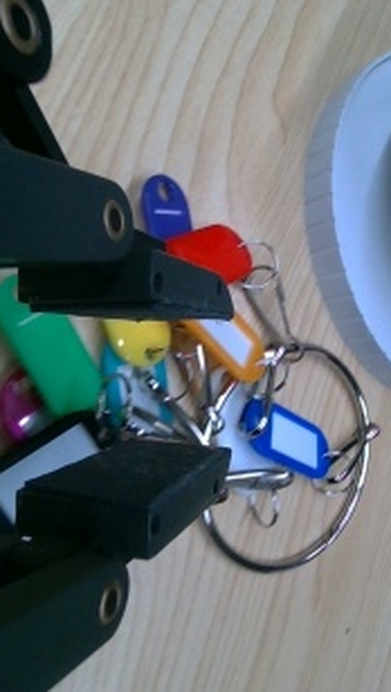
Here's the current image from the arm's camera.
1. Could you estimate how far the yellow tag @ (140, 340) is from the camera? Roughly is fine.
approximately 149mm
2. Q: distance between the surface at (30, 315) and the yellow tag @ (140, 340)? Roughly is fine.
approximately 33mm
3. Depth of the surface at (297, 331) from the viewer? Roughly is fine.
approximately 194mm
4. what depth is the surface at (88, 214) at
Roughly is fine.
approximately 66mm
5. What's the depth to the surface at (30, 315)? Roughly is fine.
approximately 132mm
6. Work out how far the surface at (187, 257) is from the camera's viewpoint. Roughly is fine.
approximately 158mm
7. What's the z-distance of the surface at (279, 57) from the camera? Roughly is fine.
approximately 196mm
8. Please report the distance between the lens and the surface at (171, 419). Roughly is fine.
approximately 156mm
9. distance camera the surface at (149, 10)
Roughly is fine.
approximately 167mm
